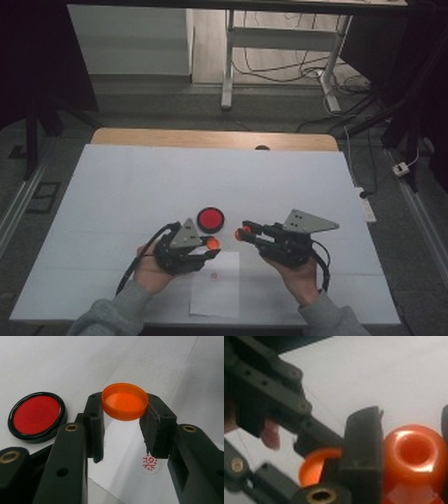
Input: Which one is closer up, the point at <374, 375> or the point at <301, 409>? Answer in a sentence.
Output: The point at <301, 409> is nearer the lens.
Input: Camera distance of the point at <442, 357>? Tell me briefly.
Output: 44.8 cm, roughly.
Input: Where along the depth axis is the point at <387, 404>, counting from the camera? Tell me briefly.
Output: Estimated at 38.4 cm.
